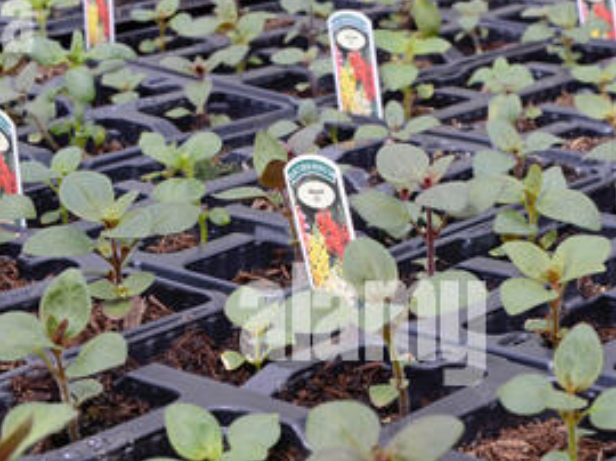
> what is distance of the green plant stem near <395, 368> to the camera
735 mm.
> The white plastic plant tag near <320, 217> — depth?
819 mm.
> distance from camera to the spot at <331, 238>?
819 mm.
> Distance of the spot at <464, 252> from the lens?
894 mm.
> Depth of the spot at <491, 364> from the viewer?
767 mm.
> Find the distance between the white plastic plant tag near <320, 217> and the green plant stem near <395, 368>.
105 mm.
> Is the spot at <261, 366> at less than 400 mm from the camera?
No.
